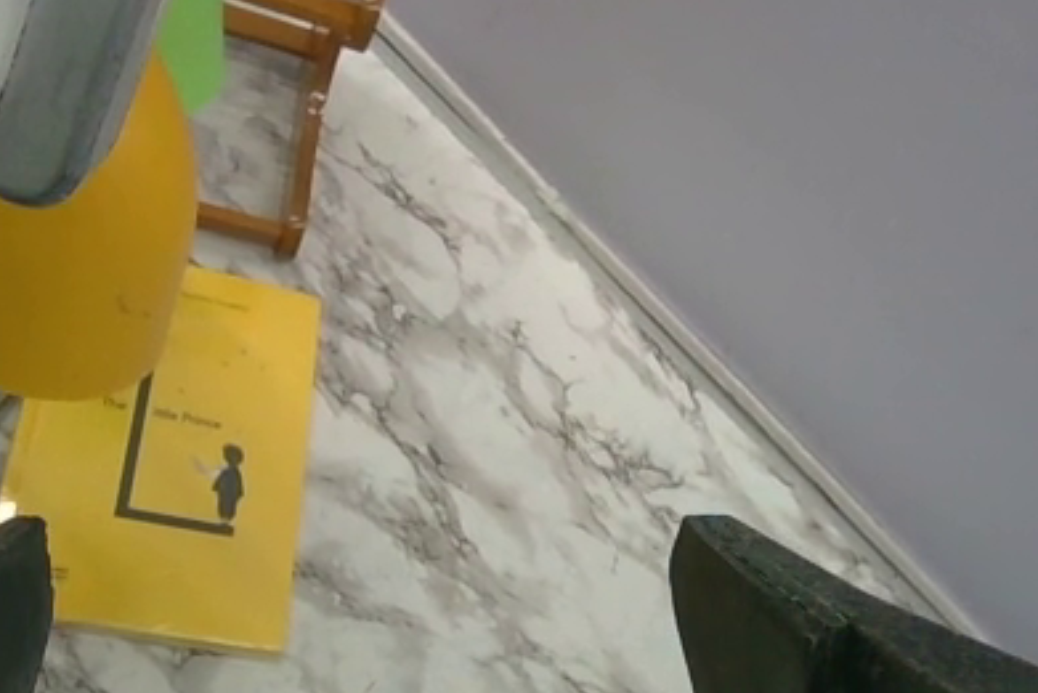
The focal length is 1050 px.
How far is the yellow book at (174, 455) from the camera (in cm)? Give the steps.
Real size ~ 14.7 cm
Endpoints: (17, 438), (304, 469)
Size in the image = sqrt((304 - 17)**2 + (469 - 438)**2) = 289 px
Depth = focal length * real size / size in the image = 1050 * 14.7 / 289 = 53.4 cm
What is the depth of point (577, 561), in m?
0.615
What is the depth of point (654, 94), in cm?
67.6
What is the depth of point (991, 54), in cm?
53.2
